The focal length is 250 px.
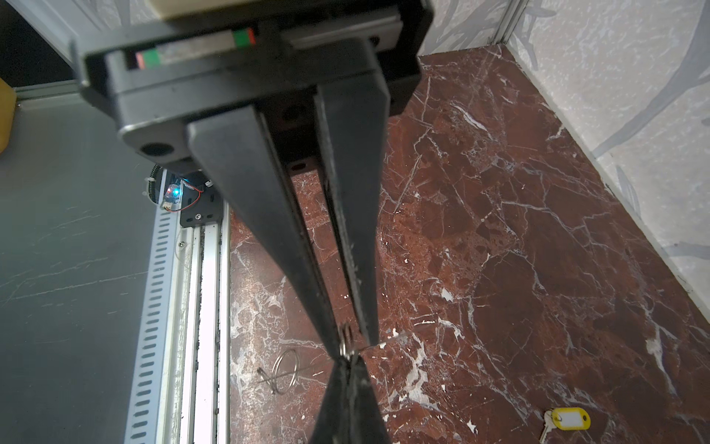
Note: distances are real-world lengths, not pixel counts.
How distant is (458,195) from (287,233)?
0.46m

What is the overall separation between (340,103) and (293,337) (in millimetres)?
364

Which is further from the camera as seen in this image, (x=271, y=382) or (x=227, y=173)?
(x=271, y=382)

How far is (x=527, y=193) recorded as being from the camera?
46.7 centimetres

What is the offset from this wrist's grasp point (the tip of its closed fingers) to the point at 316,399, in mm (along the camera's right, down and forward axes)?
(-38, 172, 244)

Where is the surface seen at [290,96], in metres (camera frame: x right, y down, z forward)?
(-0.015, -0.033, 0.070)

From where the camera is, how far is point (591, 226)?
438mm

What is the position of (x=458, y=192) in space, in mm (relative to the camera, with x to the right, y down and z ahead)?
(212, -54, 470)

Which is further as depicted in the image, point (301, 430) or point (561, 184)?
point (561, 184)

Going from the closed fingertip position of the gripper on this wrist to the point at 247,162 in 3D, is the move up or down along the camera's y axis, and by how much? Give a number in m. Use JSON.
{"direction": "up", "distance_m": 0.066}

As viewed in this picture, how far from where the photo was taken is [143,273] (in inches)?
16.19

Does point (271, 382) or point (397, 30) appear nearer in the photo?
point (397, 30)

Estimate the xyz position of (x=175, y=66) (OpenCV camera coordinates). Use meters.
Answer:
(-0.045, -0.039, 0.065)

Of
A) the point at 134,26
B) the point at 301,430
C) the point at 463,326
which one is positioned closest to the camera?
the point at 134,26

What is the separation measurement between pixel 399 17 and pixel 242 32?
0.05 metres

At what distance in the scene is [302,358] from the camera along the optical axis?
35.9 cm

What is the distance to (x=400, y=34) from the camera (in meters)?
0.09

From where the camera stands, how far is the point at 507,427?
32.4 centimetres

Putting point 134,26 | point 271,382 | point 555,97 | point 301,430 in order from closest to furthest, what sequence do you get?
1. point 134,26
2. point 301,430
3. point 271,382
4. point 555,97

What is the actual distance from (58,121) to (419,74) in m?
0.82

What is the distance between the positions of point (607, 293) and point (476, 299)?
8.17 inches

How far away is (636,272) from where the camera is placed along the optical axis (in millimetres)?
405

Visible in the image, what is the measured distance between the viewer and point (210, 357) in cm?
36.2

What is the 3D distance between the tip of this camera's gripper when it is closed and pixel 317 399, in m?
0.30

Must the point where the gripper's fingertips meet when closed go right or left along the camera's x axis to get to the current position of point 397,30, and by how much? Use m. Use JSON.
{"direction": "right", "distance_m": 0.017}

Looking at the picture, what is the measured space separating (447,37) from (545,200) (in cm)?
49.3

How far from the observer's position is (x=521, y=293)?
1.289ft
